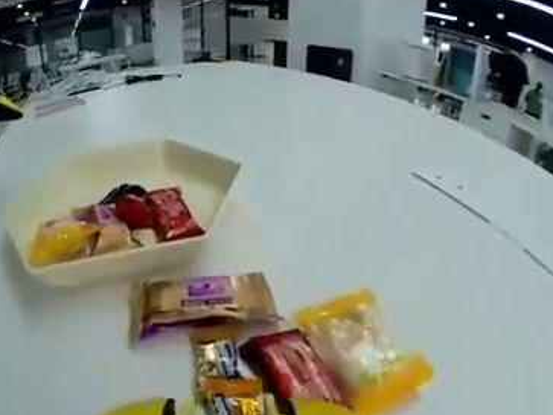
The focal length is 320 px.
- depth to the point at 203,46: 596.8 cm.
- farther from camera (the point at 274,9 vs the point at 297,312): The point at 274,9.
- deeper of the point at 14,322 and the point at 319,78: The point at 319,78.
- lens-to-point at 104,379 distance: 13.0 cm.
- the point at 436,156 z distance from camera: 50.4 cm.
